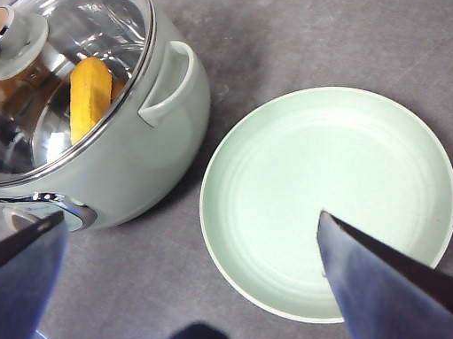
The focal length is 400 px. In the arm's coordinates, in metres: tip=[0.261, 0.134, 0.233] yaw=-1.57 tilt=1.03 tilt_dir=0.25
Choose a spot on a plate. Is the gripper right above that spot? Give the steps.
Plate: pixel (344, 151)
Where the gripper would land: (304, 336)
Error right in the image ~ 0.059 m
Error up in the image ~ 0.142 m
Image right, in the arm's axes = (cos(yaw), sin(yaw)) = (cos(-1.57), sin(-1.57)) = (0.001, -1.000)
Image up, in the arm's axes = (-sin(yaw), cos(yaw)) = (1.000, 0.001)
Move = error right * image right + error up * image up = 0.059 * (0.001, -1.000) + 0.142 * (1.000, 0.001) = (0.142, -0.059) m
Goal = tip + move = (0.261, 0.134) + (0.142, -0.059) = (0.403, 0.075) m
Length of the move = sqrt(0.142**2 + (-0.059)**2) = 0.154 m
Lined up (within 0.02 m)? 0.154 >= 0.02, so no
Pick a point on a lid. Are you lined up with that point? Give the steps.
Lid: pixel (5, 119)
Where the gripper would land: (304, 336)
Error right in the image ~ -0.280 m
Error up in the image ~ 0.222 m
Image right, in the arm's axes = (cos(yaw), sin(yaw)) = (cos(-1.57), sin(-1.57)) = (0.001, -1.000)
Image up, in the arm's axes = (-sin(yaw), cos(yaw)) = (1.000, 0.001)
Move = error right * image right + error up * image up = -0.280 * (0.001, -1.000) + 0.222 * (1.000, 0.001) = (0.222, 0.280) m
Goal = tip + move = (0.261, 0.134) + (0.222, 0.280) = (0.483, 0.414) m
Length of the move = sqrt(0.222**2 + 0.280**2) = 0.357 m
Lined up (within 0.02 m)? 0.357 >= 0.02, so no
